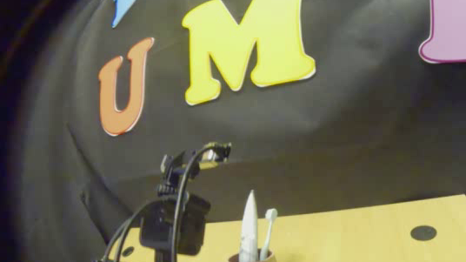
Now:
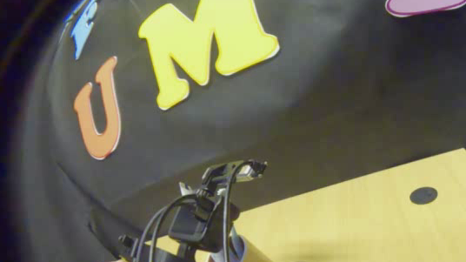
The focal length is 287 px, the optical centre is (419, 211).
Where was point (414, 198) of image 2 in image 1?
[414, 234]
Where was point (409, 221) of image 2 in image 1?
[408, 254]
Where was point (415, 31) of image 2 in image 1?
[440, 78]
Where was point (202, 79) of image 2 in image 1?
[235, 84]
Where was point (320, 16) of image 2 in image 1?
[358, 48]
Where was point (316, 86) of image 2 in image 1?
[343, 116]
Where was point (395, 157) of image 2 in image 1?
[401, 193]
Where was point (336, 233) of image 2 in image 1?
[337, 256]
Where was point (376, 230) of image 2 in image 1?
[375, 258]
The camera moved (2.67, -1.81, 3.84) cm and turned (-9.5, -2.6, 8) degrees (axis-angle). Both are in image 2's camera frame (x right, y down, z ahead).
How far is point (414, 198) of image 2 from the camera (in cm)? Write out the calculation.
In image 1: (414, 234)
Lens distortion: small
Corrected for the turn = (414, 234) rotated by (9.5, 2.6, -8) degrees = (427, 186)
Parallax in x = 427 - 414 = 13 px
Pixels from centre = 427 - 419 = 8 px
Depth = (focal length * move right - pixels from centre * move ahead) / parallax = (287 * 2.67 - 8 * 3.84) / 13 = (766.29 - 30.72) / 13 = 735.57 / 13 = 56.6 cm
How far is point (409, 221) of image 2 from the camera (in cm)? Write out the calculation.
In image 1: (408, 254)
Lens distortion: too large to triangulate
Estimated depth ≈ 50.8 cm
